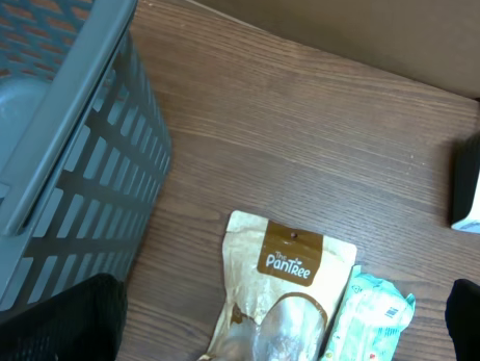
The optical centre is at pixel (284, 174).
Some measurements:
<question>What is the position of the teal pack relative to the gripper's fingertip point, as x, y, z in mm with camera axes x forward, y right, z down?</question>
<answer>(278, 104, 119)</answer>
<question>Using a camera-centered coordinate system with x forward, y right, z down, where is the Pantree pouch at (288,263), in mm?</question>
<answer>(368, 5, 97)</answer>
